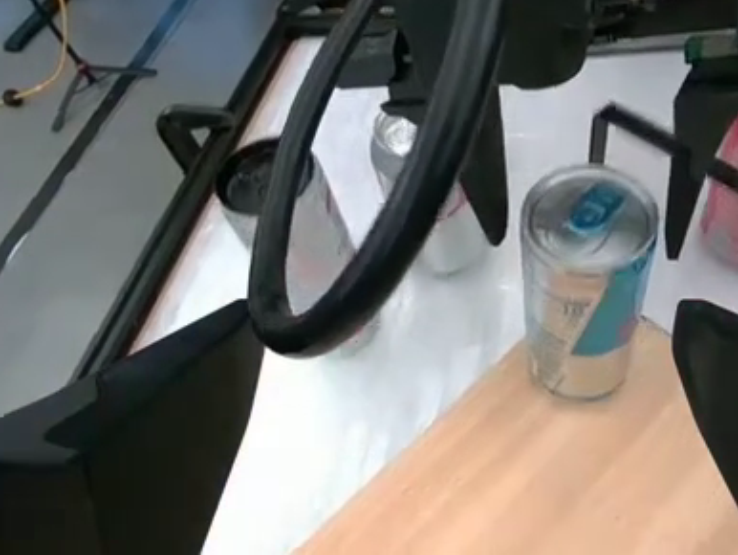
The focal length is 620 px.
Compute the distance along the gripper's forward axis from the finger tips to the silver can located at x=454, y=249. 0.294 m
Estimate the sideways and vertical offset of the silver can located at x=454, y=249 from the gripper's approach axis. right 0.021 m, then down 0.110 m
